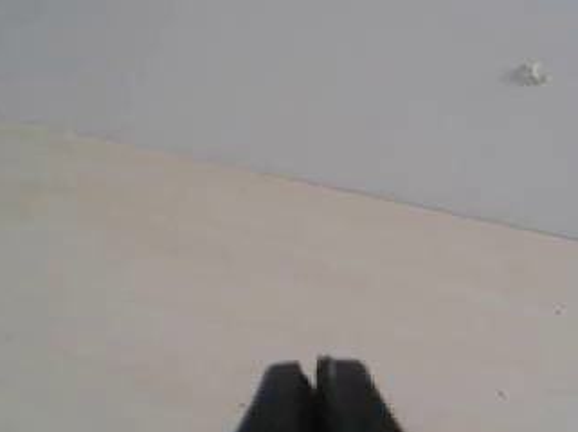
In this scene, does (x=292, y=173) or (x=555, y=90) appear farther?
(x=292, y=173)

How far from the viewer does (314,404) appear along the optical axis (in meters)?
0.103

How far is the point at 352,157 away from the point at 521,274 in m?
0.153

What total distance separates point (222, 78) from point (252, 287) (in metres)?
0.179

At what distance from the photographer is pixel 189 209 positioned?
2.057 feet

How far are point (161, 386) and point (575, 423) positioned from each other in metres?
0.229

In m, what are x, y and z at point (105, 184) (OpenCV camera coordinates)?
(-0.131, -0.023, 0.635)

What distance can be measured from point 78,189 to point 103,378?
20.5cm

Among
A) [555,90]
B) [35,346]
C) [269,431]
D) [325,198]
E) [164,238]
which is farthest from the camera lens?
[325,198]

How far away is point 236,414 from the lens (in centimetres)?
44.7

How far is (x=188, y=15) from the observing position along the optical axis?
62.8 centimetres

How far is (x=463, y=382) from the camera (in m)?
0.509

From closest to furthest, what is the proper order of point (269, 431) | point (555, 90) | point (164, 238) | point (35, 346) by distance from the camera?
1. point (269, 431)
2. point (35, 346)
3. point (164, 238)
4. point (555, 90)

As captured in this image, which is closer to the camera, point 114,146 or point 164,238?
point 164,238

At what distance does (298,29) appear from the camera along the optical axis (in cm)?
62.6

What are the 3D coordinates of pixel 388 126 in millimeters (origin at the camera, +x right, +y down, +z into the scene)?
(74, -67, 662)

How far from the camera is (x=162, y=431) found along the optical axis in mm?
427

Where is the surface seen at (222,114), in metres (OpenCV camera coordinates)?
(-0.051, -0.077, 0.670)

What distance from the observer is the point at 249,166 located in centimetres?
69.5

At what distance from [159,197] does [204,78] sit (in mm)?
96

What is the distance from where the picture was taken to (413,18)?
0.613 metres

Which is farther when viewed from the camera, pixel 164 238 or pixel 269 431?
pixel 164 238

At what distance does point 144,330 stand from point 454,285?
22.4 cm
